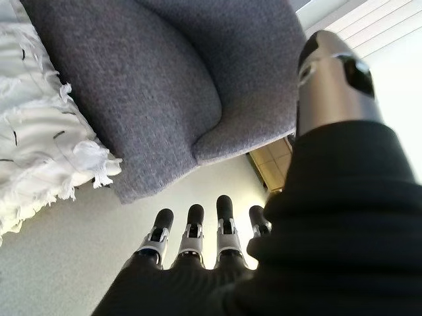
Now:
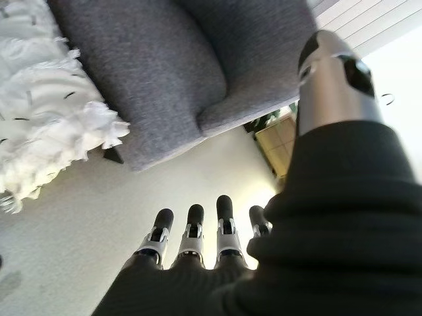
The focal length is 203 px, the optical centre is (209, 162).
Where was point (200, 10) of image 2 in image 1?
[196, 34]
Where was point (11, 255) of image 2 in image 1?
out of view
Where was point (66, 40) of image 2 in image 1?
[58, 74]
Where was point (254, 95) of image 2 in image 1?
[250, 128]
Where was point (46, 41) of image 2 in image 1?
[36, 77]
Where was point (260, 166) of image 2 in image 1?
[251, 181]
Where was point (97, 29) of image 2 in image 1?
[91, 62]
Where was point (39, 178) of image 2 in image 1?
[22, 213]
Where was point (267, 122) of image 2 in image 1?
hidden
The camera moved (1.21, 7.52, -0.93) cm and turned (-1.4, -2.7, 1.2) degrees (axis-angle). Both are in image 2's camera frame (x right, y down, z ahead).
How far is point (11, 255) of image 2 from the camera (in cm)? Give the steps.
Match in image 1: out of view, so can't triangulate
Depth by eye ≈ 48.5 cm
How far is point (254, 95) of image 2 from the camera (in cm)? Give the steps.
Match in image 1: (250, 128)
Lens distortion: small
Corrected for the turn = (250, 128) rotated by (1.4, 2.7, -1.2) degrees = (259, 122)
Parallax in y = 122 - 95 = 27 px
Pixels from centre = 122 - 162 = -40 px
Depth = (focal length * move down - pixels from centre * move ahead) / parallax = (203 * 7.52 - (-40) * (-0.93)) / 27 = (1526.56 - 37.2) / 27 = 1489.36 / 27 = 55.2 cm
